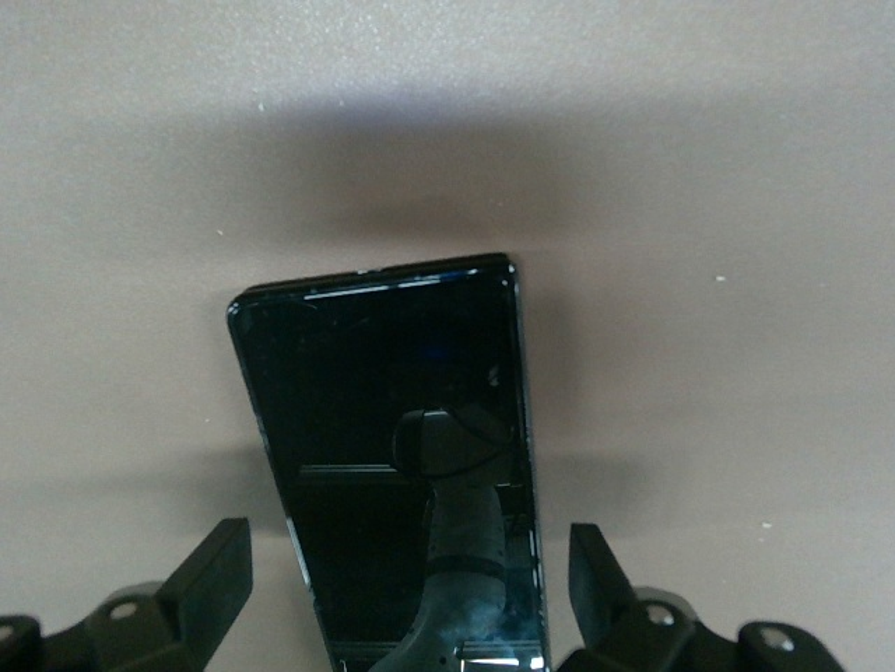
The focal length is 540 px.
Input: What's the horizontal offset of the phone at 379,406 from the tool tip in this view in m? Digits only. Positive means right.
Output: -0.008
Input: Checking: how far is the phone at 379,406 from my camera right now in m? Digits only.
Output: 0.142
